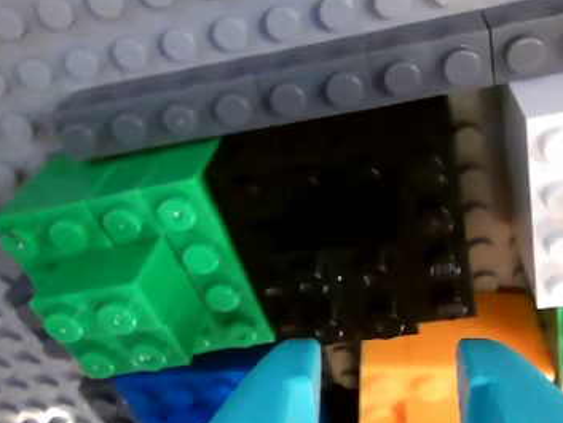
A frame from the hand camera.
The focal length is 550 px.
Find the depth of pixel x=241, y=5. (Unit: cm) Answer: 7.4 centimeters or so.
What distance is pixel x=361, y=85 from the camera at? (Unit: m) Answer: Maybe 0.068 meters.
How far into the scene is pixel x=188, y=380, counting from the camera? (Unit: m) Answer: About 0.091 meters from the camera.
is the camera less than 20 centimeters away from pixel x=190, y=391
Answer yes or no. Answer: Yes
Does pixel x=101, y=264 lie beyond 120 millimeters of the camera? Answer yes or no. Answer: No
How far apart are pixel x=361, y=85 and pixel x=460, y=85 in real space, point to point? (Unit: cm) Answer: Somewhere around 1.2 centimeters.
